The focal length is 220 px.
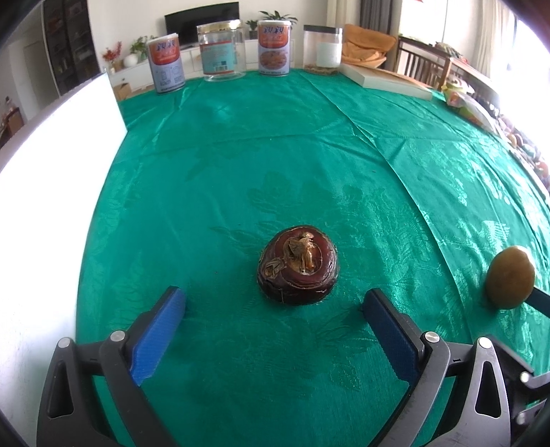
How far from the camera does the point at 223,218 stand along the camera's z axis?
14.7cm

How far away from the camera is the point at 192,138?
213 millimetres

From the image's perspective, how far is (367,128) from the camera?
23.2 cm

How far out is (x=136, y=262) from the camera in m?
0.12

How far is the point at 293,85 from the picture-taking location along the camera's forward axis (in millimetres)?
323

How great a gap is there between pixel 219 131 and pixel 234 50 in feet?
0.81

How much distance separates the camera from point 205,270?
0.405 ft

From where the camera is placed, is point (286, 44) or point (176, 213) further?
point (286, 44)

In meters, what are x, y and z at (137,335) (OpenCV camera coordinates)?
(-0.053, 0.043, 0.065)

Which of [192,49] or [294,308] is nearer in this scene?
[294,308]

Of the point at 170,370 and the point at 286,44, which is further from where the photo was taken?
the point at 286,44

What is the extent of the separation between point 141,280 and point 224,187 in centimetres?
9.2

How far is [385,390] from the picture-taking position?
0.08 m

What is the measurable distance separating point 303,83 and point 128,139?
0.989 feet

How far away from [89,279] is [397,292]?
20.9 cm

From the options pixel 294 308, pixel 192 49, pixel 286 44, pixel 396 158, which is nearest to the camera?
pixel 294 308

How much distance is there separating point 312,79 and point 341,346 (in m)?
0.43

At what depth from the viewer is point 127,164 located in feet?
0.63

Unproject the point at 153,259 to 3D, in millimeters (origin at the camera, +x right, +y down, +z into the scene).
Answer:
(-79, 23, 127)

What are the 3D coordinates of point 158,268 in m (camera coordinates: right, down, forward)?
(-0.073, 0.028, 0.123)

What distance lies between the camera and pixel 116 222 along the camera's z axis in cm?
14.5

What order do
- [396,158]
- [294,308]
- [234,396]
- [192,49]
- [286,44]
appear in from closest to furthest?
[234,396] < [294,308] < [396,158] < [286,44] < [192,49]

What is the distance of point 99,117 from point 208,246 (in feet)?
0.68
